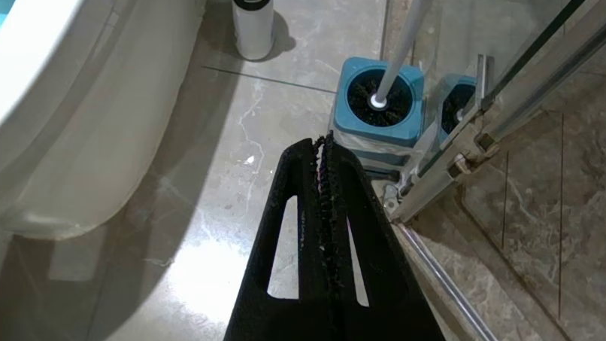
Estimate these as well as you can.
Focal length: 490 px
Query: Measure how far point <155, 199> and the blue holder seen at <383, 134> are from each other. Use mm. Leave out the unit.
Result: 346
Query: From where this photo was taken, how far away is point <160, 287>, in mm? Leave out the unit.
Result: 661
Query: So how far away from us is the blue holder seen at <383, 134> in this picture, in mm? Leave out the unit.
Result: 563
Query: Point <155, 199> — depth, in mm? Leave out the unit.
Result: 697
Query: How far is point <134, 232> to point <110, 245>, in mm? Leave out the unit.
Result: 38
Query: Which has the larger depth value, point <44, 166> or point <603, 202>?
Result: point <603, 202>
Query: Please compute the straight-line distance between point <44, 166> and point <603, 202>. Use mm. Leave out the unit.
Result: 747
Query: What's the range from the camera to point <110, 245>, in mm? Leave out the unit.
Result: 672
